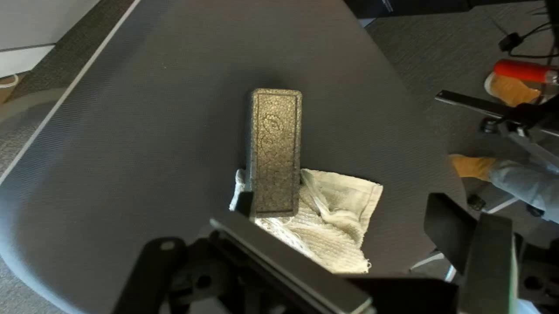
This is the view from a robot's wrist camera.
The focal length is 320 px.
| distance from camera to the crumpled white cloth @ x=336, y=226 (mm) | 348 |
| pixel x=48, y=187 / the crumpled white cloth @ x=336, y=226 distance (mm) | 300 |
| spatial distance pixel x=5, y=26 to pixel x=223, y=51 (mm) | 634 |
| distance from camera to pixel x=5, y=26 (mm) | 656 |
| direct distance pixel x=361, y=234–pixel x=508, y=250 (mm) | 272 |
| pixel x=361, y=234 range from camera (mm) | 364 |
